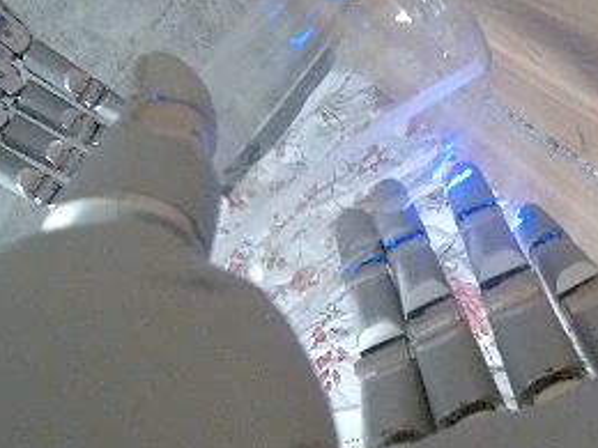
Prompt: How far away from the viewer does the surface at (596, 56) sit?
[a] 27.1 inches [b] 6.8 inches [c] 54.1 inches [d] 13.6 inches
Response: [b]

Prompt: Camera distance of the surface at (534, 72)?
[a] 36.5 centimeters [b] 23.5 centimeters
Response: [b]

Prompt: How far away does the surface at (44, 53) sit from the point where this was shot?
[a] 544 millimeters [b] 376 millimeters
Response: [b]

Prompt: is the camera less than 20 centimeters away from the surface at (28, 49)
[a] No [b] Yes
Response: [a]

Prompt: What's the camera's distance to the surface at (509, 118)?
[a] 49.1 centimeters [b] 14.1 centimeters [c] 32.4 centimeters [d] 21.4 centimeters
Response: [c]

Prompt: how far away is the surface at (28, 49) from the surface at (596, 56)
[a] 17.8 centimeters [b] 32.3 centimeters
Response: [b]

